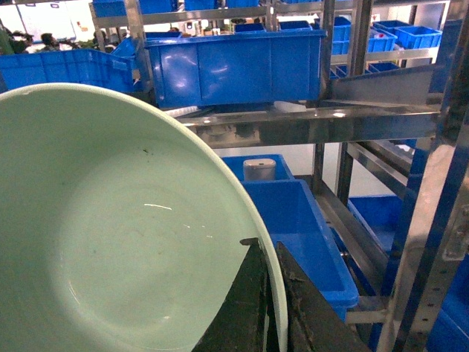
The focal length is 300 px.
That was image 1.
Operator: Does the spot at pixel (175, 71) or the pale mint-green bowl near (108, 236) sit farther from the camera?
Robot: spot at pixel (175, 71)
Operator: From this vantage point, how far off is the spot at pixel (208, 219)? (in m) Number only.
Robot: 0.11
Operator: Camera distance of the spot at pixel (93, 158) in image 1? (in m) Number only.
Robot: 0.11
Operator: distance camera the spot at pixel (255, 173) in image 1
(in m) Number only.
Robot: 1.18
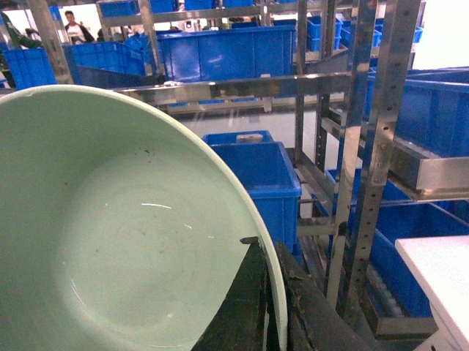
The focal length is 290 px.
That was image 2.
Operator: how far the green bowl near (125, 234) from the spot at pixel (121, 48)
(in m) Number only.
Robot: 1.20
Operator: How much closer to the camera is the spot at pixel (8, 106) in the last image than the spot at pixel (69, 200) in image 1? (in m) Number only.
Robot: 0.04
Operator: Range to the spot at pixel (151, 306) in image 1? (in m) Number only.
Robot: 0.12
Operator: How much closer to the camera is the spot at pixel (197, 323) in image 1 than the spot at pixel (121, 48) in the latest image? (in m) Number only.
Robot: 1.00
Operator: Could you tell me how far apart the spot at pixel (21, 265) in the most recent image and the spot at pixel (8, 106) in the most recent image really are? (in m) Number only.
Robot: 0.07
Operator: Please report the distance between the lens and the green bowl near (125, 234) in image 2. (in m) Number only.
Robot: 0.12
